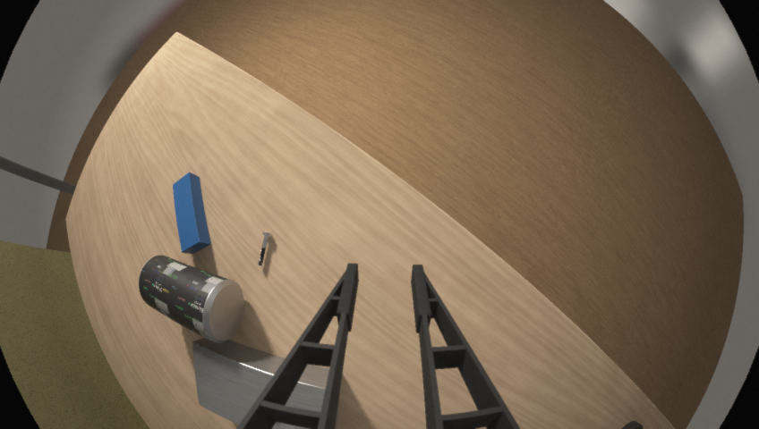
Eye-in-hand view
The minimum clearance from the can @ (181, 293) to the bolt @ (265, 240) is 30 millimetres.
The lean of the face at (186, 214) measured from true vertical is 90 deg.
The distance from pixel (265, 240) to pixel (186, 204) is 119 millimetres.
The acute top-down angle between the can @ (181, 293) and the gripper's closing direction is 7 deg.
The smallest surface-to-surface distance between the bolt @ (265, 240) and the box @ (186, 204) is 74 millimetres.
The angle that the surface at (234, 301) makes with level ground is 90 deg.
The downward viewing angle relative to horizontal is 79 deg.
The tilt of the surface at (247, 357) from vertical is 0 deg.
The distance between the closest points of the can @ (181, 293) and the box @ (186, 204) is 11 millimetres.
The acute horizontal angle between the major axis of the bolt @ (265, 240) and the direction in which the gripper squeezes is 79 deg.
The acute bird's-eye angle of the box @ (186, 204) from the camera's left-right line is 66 deg.
